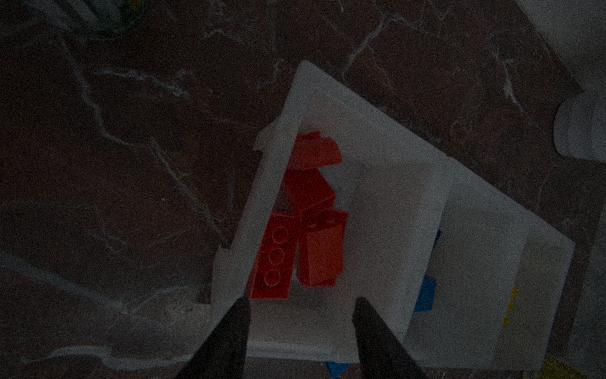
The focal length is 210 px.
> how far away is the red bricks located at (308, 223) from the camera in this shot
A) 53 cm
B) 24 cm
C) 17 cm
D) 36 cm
C
